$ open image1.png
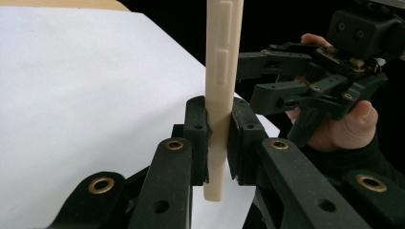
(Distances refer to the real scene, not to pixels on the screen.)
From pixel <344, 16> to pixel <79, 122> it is 30.6 cm.
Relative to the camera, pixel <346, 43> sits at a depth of 18.3 cm.
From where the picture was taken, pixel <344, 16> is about 17.5 cm away.
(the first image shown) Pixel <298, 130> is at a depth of 23.2 cm.
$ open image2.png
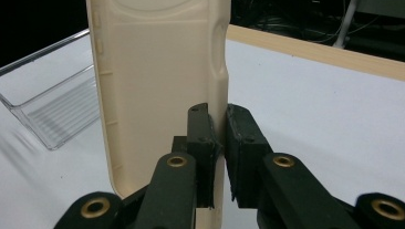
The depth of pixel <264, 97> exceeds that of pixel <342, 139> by 5.7 cm.
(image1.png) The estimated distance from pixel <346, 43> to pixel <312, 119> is 7.5 cm.
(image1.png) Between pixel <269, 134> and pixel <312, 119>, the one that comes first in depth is pixel <312, 119>.
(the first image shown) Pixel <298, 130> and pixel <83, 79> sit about 30.7 cm from each other.
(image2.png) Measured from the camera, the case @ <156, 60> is 10.2 cm away.
